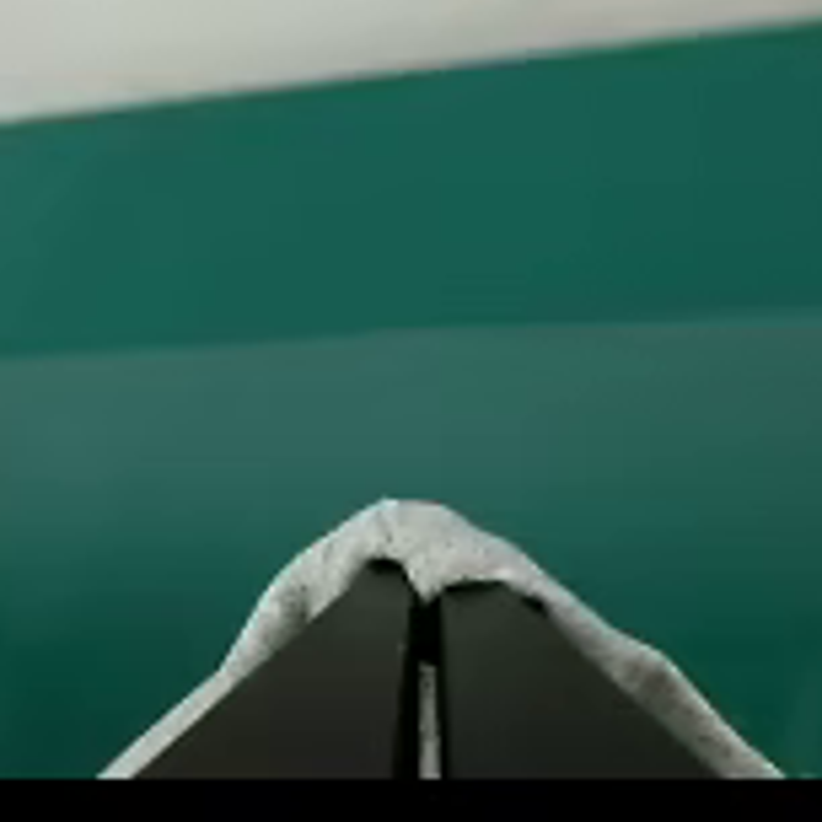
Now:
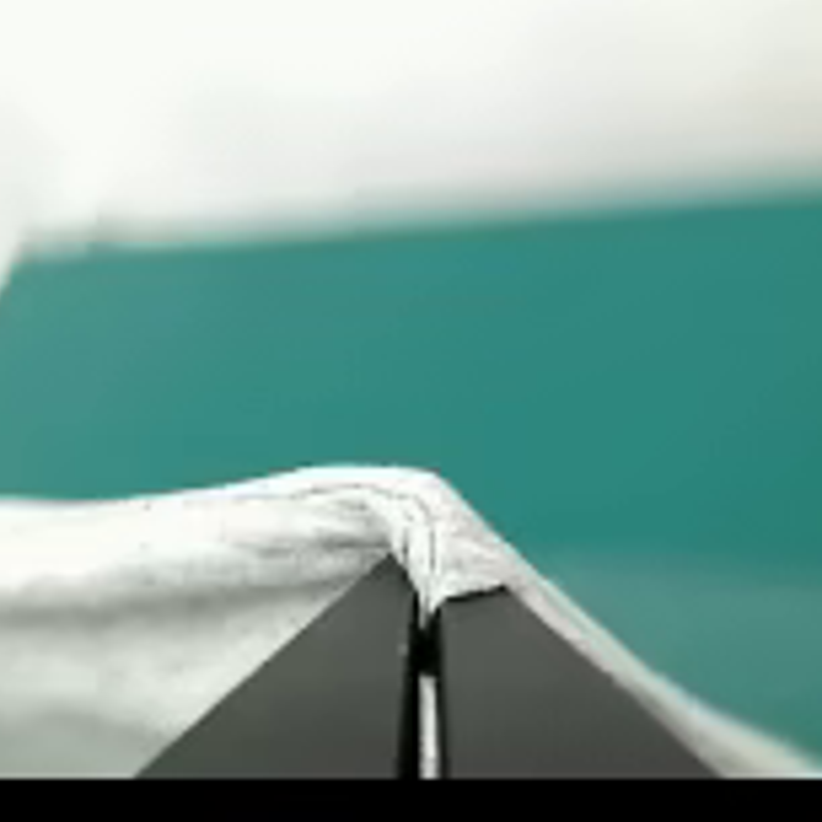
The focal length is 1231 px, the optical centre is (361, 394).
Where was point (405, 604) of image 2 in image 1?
on the gripper
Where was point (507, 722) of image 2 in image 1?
on the gripper
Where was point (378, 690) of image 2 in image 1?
on the gripper
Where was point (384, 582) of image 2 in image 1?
on the gripper
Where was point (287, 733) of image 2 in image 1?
on the gripper
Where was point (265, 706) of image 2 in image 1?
on the gripper
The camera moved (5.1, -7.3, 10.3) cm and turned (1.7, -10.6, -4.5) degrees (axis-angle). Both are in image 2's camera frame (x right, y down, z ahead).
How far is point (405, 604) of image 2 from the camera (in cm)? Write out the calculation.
Same point in image 1: it moves with the camera, so can't triangulate
Estimated depth ≈ 14.4 cm
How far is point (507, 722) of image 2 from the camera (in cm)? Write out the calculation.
Same point in image 1: it moves with the camera, so can't triangulate
Estimated depth ≈ 11.2 cm
